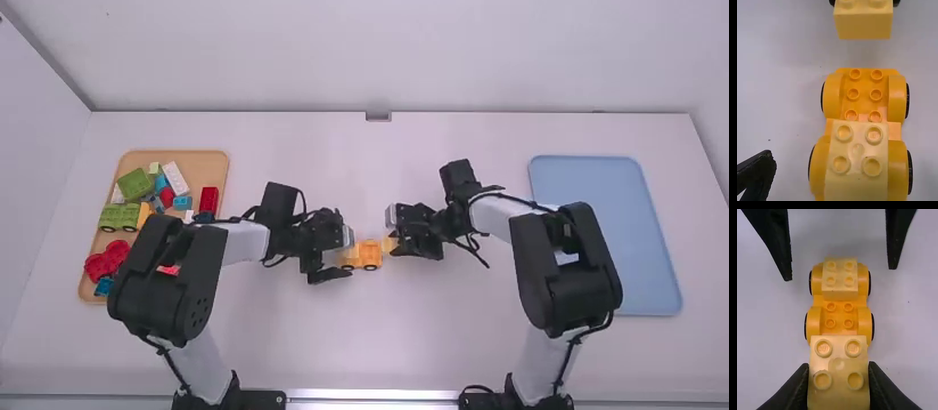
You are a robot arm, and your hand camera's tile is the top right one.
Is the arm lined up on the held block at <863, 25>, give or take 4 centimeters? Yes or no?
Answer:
no
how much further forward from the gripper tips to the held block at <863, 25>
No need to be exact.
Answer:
around 3 centimeters
